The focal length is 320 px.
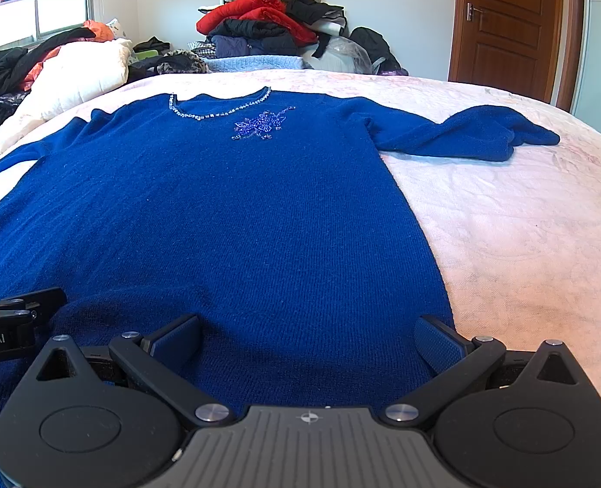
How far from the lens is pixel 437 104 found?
0.449 m

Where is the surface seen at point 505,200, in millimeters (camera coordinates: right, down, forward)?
(168, -36, 223)

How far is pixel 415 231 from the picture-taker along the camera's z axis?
180mm

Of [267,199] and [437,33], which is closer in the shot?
[267,199]

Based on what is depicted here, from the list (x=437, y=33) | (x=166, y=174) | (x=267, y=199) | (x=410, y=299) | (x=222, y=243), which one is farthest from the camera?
(x=437, y=33)

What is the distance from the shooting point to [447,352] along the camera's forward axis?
92mm

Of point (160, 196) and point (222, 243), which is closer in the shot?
point (222, 243)

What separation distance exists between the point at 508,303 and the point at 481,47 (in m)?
2.213

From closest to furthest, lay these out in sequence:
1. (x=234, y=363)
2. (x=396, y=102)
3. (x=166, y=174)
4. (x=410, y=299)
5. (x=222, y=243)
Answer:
1. (x=234, y=363)
2. (x=410, y=299)
3. (x=222, y=243)
4. (x=166, y=174)
5. (x=396, y=102)

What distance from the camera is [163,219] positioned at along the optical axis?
6.95 inches

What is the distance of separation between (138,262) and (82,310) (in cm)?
4.0

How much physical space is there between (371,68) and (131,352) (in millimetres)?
1993

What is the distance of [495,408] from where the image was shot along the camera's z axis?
5.0 cm

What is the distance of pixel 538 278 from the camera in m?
0.155

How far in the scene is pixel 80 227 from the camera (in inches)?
6.74

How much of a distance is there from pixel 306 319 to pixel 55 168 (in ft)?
1.005

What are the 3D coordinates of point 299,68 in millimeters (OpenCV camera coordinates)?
(-5, -524, 855)

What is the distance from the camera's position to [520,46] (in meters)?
1.449

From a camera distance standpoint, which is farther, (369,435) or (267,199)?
(267,199)

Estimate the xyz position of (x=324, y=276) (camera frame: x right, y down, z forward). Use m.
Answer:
(0.011, 0.015, 0.145)

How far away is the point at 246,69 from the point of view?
0.900 meters

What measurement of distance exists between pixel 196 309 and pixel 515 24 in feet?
7.917

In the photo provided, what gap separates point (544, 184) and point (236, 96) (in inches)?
17.39
